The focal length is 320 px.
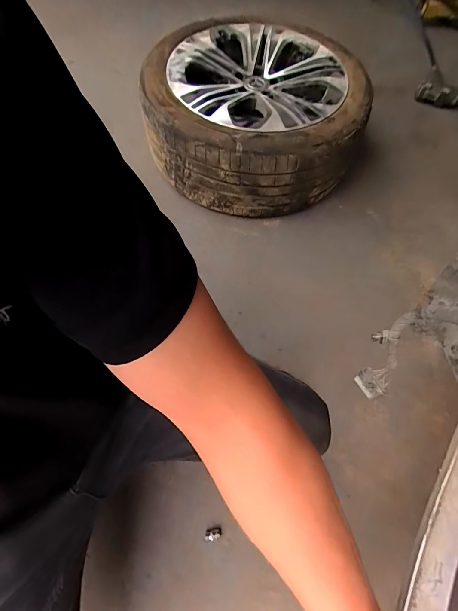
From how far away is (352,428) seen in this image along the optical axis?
718 mm

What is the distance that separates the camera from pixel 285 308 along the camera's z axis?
856mm

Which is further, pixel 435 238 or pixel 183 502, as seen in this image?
pixel 435 238

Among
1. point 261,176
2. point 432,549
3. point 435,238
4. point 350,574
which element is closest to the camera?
point 350,574

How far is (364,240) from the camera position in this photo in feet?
3.13

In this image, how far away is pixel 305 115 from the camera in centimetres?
82.6

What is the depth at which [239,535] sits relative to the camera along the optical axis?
0.64 meters

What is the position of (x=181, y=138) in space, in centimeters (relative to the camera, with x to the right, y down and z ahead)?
(-11.9, -42.0, 80.6)

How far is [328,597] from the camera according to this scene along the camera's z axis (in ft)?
0.70

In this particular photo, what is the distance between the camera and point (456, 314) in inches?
10.92

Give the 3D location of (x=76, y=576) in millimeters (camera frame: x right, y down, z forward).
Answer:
(-203, 362, 428)

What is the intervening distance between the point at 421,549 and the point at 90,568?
58.7 cm

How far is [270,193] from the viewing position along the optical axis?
873mm

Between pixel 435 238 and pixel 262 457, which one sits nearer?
pixel 262 457

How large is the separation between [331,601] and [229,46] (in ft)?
4.28

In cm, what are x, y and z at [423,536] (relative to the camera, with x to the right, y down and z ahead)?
(18.5, 22.0, 30.5)

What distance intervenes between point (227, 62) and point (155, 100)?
279 mm

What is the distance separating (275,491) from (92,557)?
0.59 m

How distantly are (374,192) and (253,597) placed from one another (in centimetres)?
116.0

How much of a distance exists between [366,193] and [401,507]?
3.048 feet

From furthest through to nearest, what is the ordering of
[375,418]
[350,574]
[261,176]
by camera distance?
1. [261,176]
2. [375,418]
3. [350,574]

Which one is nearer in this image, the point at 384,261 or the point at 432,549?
the point at 432,549

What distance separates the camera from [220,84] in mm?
929
